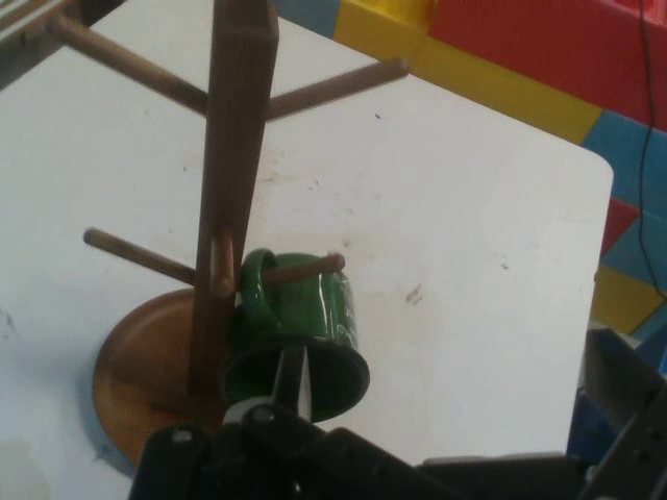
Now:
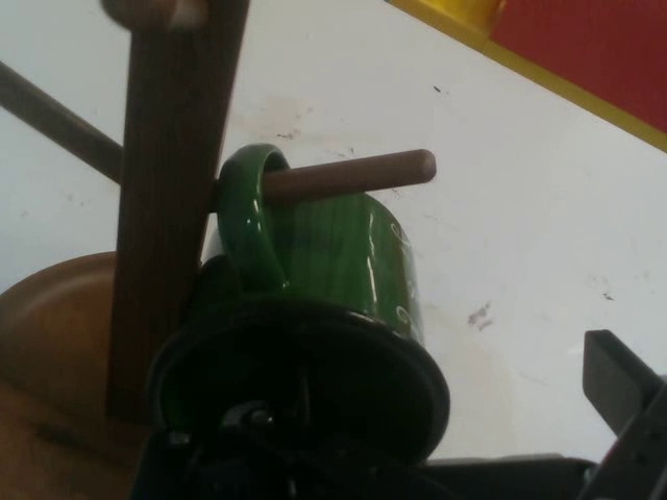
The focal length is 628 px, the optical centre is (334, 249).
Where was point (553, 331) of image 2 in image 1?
[465, 298]
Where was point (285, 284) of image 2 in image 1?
[278, 323]
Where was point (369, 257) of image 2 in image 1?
[321, 303]
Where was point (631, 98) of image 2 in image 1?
[549, 75]
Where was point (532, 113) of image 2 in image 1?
[453, 123]
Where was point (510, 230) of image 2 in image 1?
[435, 227]
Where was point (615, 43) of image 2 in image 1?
[530, 32]
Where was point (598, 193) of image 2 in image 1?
[503, 184]
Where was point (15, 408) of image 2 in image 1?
[135, 396]
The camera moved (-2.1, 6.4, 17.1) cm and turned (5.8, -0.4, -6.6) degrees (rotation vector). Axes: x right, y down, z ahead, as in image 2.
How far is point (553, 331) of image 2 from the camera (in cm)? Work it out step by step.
Same point in image 1: (465, 298)
Lens distortion: small
With the camera's turn undone = (465, 298) rotated by (-5.8, 0.4, 6.6) degrees = (461, 378)
Shift in x = 461 − 553 = -92 px
Pixels from centre = 461 − 334 = 127 px
Depth = (focal length × move right − pixels from centre × move ahead) ÷ shift = (628 × (-2.1) − 127 × 17.1) ÷ (-92) = (-1318.8 − 2171.7) ÷ (-92) = -3490.5 ÷ (-92) = 37.9 cm
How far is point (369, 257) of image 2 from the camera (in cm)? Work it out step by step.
Same point in image 1: (321, 303)
Lens distortion: small
With the camera's turn undone = (321, 303) rotated by (-5.8, 0.4, 6.6) degrees = (315, 366)
Shift in y = 366 − 257 = 109 px
Pixels from centre = 366 − 249 = 117 px
Depth = (focal length × move down − pixels from centre × move ahead) ÷ shift = (628 × 6.4 − 117 × 17.1) ÷ 109 = (4019.2 − 2000.7) ÷ 109 = 2018.5 ÷ 109 = 18.5 cm
